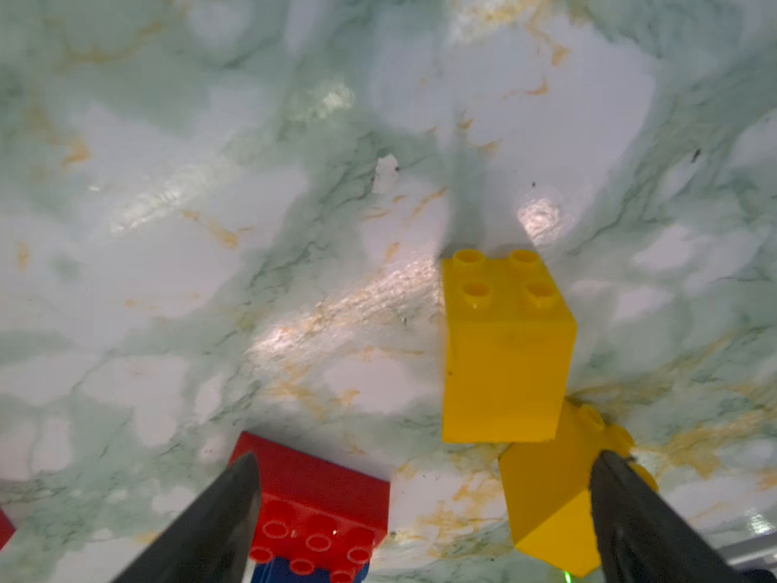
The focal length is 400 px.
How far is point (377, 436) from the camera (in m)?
0.15
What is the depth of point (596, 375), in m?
0.14
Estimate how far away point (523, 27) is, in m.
0.10
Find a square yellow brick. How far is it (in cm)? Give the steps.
Location: (509, 316)
Edge pixels: (446, 346), (573, 345)
Size in pixels = sqrt((573 - 446)^2 + (346 - 345)^2) = 127 px
Actual size ≈ 3.0 cm
Depth = focal length * actual size / size in pixels = 400 * 3.0 / 127 = 9.4 cm
